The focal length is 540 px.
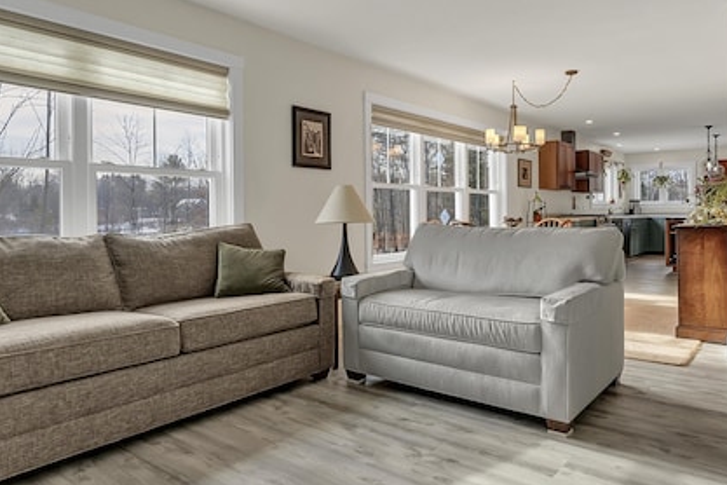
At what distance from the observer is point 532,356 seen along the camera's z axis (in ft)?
7.86

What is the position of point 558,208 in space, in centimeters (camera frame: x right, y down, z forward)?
(336, -59, 905)

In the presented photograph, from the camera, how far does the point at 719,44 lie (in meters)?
4.36

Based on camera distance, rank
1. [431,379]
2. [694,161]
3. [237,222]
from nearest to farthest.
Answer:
1. [431,379]
2. [237,222]
3. [694,161]

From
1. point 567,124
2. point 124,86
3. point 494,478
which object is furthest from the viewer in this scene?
point 567,124

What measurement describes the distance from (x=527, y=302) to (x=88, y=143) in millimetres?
2699

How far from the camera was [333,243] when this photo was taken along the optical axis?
15.8 feet

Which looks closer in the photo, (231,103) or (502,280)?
(502,280)

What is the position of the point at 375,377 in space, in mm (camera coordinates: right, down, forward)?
(80, 785, 3215)

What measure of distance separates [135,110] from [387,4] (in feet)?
5.99

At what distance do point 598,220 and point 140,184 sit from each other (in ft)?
25.2

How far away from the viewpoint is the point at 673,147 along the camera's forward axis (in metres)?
11.7

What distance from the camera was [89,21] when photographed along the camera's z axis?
10.5ft

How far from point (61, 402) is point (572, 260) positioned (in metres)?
2.41

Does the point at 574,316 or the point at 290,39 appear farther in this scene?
the point at 290,39

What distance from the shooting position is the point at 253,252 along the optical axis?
3330mm

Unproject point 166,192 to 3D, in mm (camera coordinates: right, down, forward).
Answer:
(-1332, -347, 3790)

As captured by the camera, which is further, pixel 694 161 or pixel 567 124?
pixel 694 161

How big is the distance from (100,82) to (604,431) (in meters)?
3.29

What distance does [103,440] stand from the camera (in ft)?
7.64

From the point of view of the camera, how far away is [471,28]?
4.11 metres

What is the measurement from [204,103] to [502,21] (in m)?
2.25

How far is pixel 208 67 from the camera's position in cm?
380
